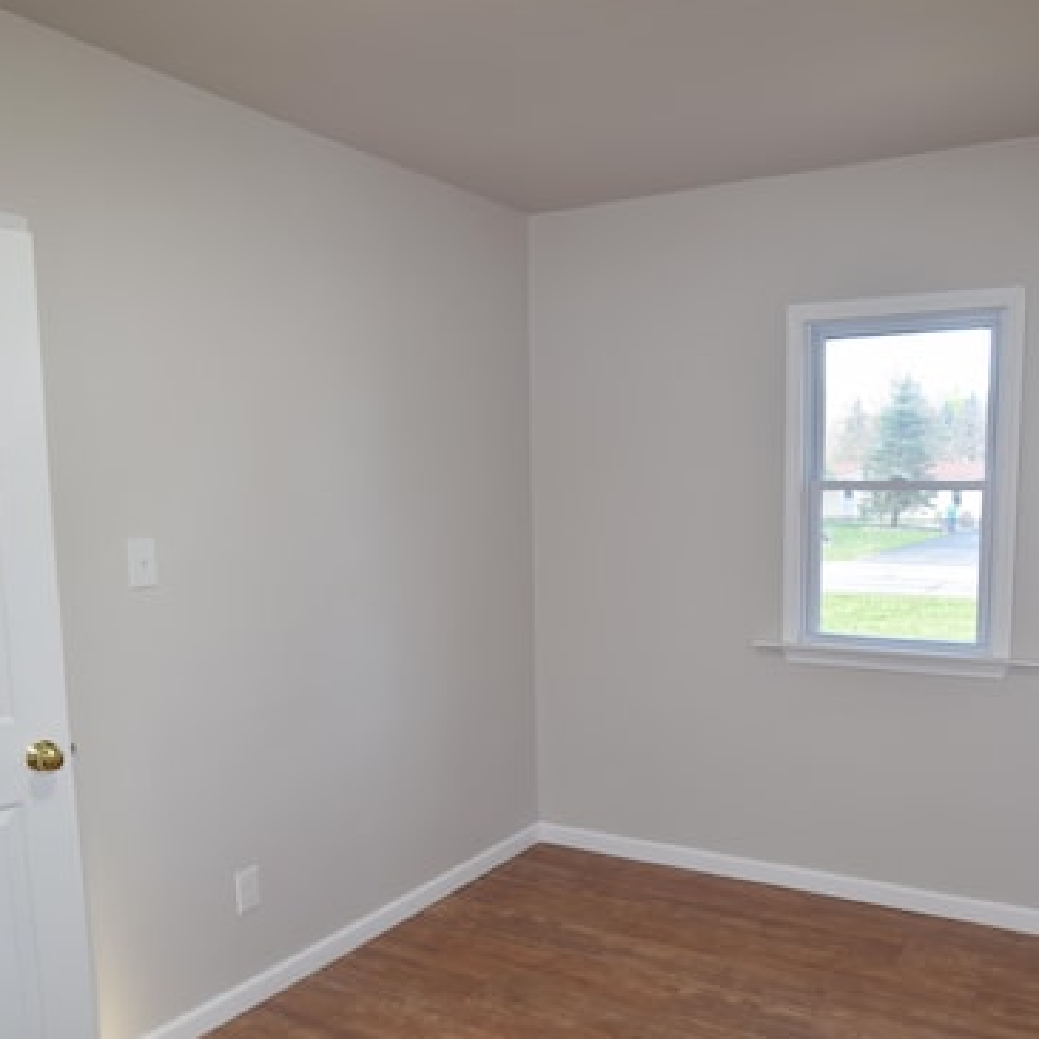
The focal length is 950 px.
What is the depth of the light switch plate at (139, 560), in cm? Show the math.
Opposite edges: (139, 537), (142, 589)
True size ≈ 13.8 cm
Apparent size = √((142 - 139)² + (589 - 537)²) = 52 px
Depth = focal length · true size / apparent size = 950 · 13.8 / 52 = 252.1 cm
